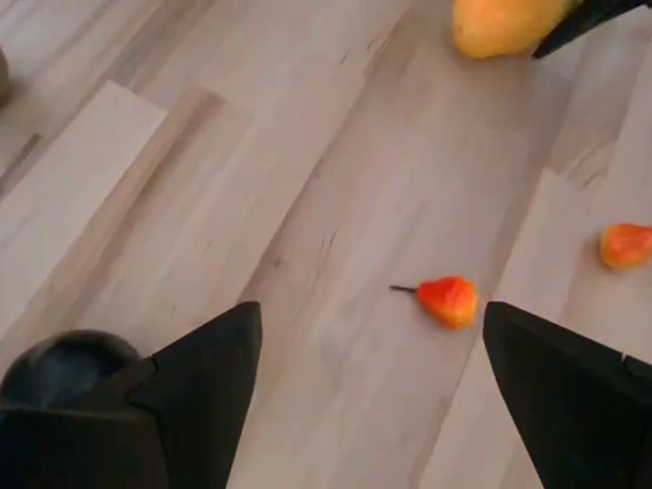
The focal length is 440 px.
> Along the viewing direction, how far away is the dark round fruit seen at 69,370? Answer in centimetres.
The camera is separated from the dark round fruit seen at 69,370 by 18.8 cm.
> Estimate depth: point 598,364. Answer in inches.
The estimated depth of point 598,364 from the camera is 2.7 in.
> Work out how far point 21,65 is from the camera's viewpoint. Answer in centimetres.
From the lens, point 21,65 is about 26.1 cm away.
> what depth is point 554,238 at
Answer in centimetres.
Point 554,238 has a depth from the camera of 29.5 cm.
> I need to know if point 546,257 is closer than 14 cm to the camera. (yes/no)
No
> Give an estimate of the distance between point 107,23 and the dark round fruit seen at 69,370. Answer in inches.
The distance from point 107,23 to the dark round fruit seen at 69,370 is 8.4 in.
